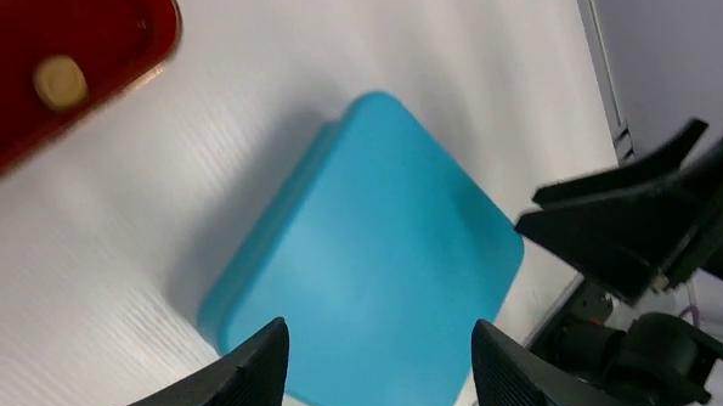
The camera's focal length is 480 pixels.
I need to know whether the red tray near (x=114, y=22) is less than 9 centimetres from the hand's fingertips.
No

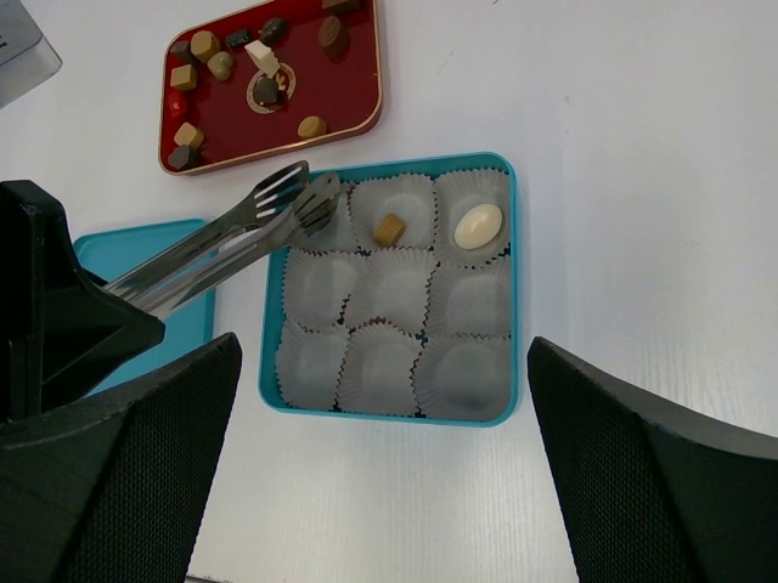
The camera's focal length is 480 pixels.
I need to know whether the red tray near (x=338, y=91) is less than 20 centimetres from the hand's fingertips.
No

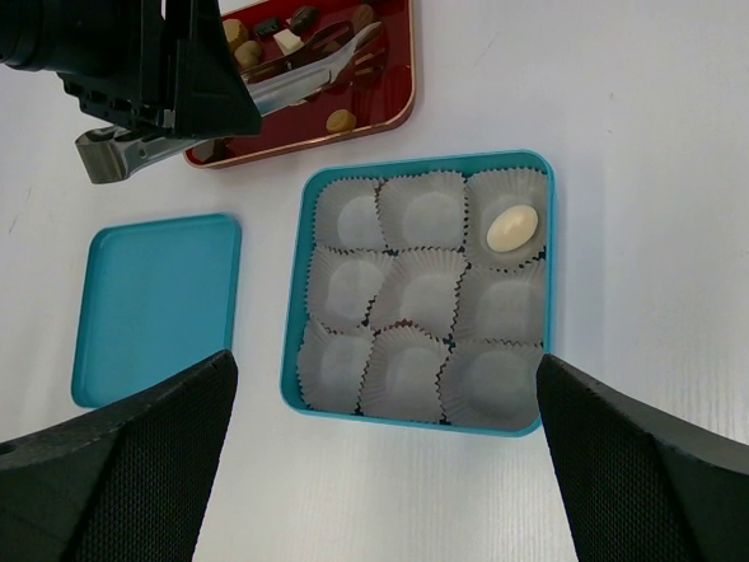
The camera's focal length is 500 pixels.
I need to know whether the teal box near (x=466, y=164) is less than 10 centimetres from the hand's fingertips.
No

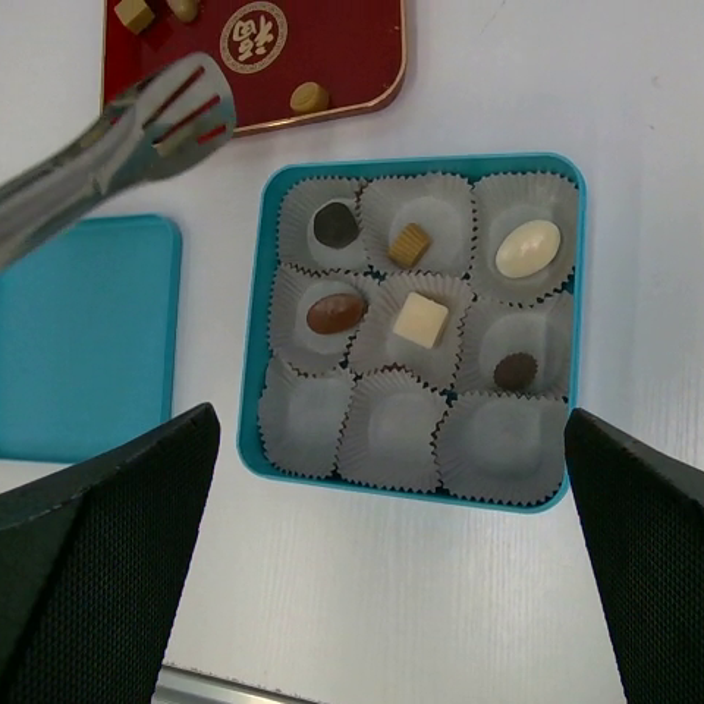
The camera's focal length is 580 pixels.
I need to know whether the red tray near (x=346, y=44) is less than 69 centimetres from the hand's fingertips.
Yes

